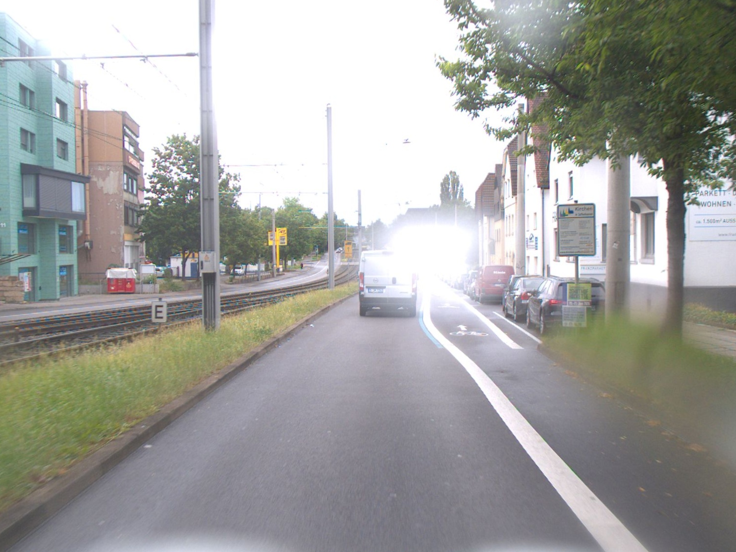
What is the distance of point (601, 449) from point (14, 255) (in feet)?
169

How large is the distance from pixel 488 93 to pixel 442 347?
5.45 meters

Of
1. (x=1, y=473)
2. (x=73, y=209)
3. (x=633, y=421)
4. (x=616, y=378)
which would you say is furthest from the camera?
(x=73, y=209)

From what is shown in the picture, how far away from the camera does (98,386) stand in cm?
811

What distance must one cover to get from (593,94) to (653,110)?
123 cm

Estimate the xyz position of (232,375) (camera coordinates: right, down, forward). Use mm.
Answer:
(-1863, 1293, 10920)

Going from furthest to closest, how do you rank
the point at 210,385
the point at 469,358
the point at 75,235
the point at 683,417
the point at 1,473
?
the point at 75,235 → the point at 469,358 → the point at 210,385 → the point at 683,417 → the point at 1,473

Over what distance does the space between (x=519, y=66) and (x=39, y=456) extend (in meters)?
8.41

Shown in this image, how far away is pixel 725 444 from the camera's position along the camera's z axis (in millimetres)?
6862

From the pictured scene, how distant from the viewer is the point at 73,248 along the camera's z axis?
208 feet

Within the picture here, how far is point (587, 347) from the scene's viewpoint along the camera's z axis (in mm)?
14219

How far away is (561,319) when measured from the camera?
19.1m

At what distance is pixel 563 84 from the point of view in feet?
35.6

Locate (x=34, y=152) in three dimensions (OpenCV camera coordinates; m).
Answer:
(-24.02, -8.52, 57.32)

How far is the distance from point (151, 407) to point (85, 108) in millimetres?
71684

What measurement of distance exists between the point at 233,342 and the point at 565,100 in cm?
716

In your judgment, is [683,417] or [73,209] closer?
[683,417]

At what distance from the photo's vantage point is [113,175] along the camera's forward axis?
245ft

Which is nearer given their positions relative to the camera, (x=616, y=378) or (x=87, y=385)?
(x=87, y=385)

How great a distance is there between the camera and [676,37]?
6.09 m

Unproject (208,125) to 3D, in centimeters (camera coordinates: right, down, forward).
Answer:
(-335, -301, 1664)

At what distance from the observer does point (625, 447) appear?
7138 millimetres

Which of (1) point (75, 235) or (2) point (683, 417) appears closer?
(2) point (683, 417)
